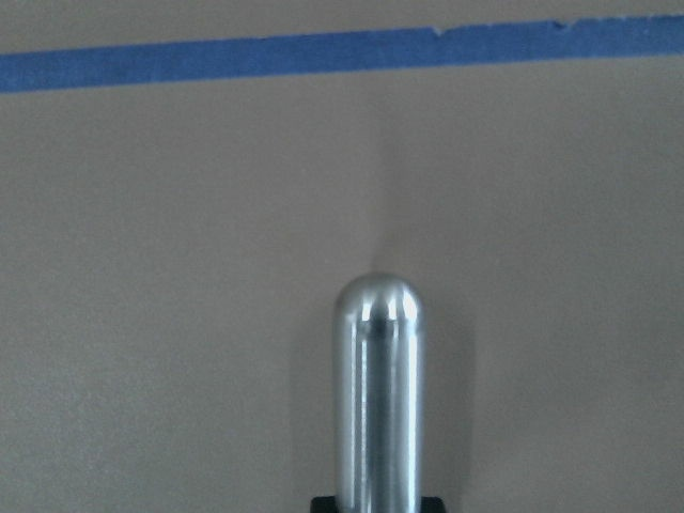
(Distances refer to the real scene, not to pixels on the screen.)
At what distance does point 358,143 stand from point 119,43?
0.225 ft

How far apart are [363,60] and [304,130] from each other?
2.4cm

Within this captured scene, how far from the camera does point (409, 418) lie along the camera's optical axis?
14.9 centimetres

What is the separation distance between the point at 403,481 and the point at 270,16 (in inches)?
5.36

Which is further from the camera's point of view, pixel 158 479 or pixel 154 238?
pixel 158 479

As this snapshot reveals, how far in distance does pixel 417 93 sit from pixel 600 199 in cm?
6.0

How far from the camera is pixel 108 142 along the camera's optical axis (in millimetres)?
138

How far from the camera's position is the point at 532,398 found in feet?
0.517

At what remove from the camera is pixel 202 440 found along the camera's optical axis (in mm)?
161

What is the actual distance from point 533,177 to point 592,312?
0.150 ft

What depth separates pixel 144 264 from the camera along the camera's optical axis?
14.6 cm

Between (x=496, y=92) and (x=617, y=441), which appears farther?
(x=617, y=441)

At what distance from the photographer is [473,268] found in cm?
14.7

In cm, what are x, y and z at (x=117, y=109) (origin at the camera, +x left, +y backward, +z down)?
(6.1, -13.5, -4.1)

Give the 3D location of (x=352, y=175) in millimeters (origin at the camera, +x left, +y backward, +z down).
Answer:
(-3, -140, -24)

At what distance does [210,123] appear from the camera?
0.447 ft

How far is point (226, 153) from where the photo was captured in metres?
0.138

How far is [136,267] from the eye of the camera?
147 mm

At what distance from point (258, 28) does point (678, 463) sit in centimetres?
18.8

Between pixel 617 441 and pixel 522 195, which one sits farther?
pixel 617 441

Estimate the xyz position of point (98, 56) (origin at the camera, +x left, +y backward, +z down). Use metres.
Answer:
(0.065, -0.132, -0.054)
